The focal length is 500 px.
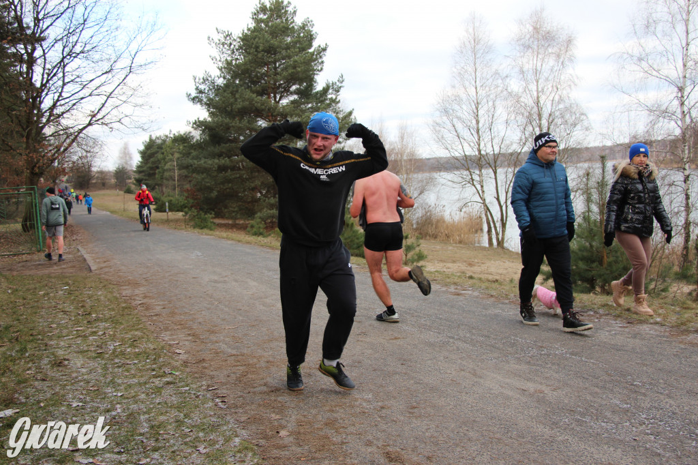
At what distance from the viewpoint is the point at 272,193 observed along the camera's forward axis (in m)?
27.9

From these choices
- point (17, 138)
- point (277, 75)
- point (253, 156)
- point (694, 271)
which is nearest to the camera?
point (253, 156)

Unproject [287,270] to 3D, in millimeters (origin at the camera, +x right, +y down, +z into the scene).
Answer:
(-454, 279, 3674)

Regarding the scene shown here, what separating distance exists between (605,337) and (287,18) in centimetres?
2633

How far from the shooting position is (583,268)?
926 centimetres

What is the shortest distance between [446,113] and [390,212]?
2947 centimetres

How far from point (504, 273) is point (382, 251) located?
14803mm

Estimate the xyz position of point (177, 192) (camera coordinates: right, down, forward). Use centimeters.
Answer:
(-1515, -352, 4409)

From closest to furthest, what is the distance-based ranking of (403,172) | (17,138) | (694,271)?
(694,271) < (17,138) < (403,172)

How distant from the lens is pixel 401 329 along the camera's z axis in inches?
223

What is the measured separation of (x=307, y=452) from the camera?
288 cm

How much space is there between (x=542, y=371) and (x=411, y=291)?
3913 millimetres

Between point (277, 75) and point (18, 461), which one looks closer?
point (18, 461)

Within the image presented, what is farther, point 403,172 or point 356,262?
point 403,172

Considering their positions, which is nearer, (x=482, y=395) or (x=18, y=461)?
(x=18, y=461)

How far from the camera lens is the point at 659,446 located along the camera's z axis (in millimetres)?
2945

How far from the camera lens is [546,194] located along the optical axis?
564 cm

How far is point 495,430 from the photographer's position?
3145mm

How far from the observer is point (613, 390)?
3.82m

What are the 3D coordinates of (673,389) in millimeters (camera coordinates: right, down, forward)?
(2503, 1211, 3844)

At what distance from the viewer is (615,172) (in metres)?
6.51

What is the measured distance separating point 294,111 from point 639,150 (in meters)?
19.5

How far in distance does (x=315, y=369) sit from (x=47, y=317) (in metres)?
4.15
